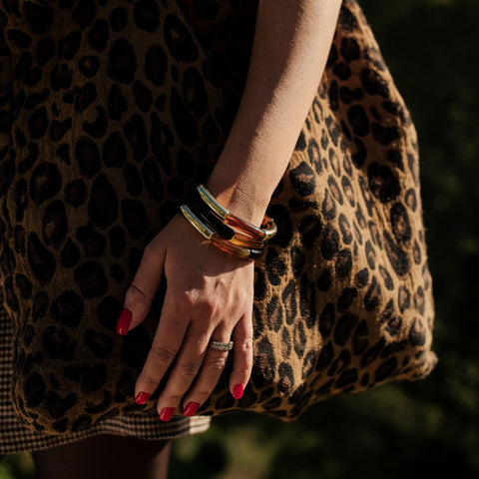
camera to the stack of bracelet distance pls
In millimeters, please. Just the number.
786
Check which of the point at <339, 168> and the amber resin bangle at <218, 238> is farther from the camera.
point at <339, 168>
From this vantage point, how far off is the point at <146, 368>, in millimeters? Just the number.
798
